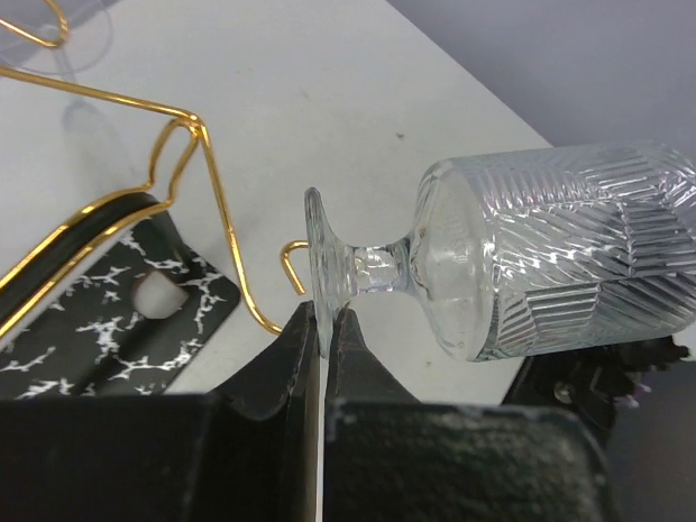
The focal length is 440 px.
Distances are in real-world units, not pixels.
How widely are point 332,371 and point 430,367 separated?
1.554 ft

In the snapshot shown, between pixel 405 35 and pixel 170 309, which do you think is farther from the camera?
pixel 405 35

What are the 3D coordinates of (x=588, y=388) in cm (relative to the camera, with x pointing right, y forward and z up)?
(32.2, 58.8, -17.1)

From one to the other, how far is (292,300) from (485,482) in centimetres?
49.0

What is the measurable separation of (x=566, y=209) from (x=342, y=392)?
85 millimetres

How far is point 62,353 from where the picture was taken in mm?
414

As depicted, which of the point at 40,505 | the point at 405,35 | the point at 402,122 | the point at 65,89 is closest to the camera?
the point at 40,505

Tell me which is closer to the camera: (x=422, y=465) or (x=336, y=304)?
(x=422, y=465)

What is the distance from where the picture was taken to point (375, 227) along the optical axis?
1.866 ft

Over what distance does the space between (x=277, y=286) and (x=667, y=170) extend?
0.42 metres

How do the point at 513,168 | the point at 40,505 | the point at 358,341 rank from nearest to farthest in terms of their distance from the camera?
the point at 40,505
the point at 358,341
the point at 513,168

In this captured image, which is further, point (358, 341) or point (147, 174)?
point (147, 174)

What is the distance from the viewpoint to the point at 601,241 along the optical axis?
0.12 metres

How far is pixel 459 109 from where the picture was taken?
0.66 meters

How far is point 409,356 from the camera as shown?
53.5 centimetres

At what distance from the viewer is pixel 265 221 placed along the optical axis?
0.53 m

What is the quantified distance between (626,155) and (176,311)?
1.389 feet

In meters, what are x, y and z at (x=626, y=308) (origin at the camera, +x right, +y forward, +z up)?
(0.082, 0.129, -0.014)

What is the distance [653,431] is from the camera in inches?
23.98

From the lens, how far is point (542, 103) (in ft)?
2.32

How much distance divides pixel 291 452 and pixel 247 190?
498mm

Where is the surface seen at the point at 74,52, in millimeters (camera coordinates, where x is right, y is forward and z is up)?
(-322, 513, 246)

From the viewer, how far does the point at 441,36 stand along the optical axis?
0.72m
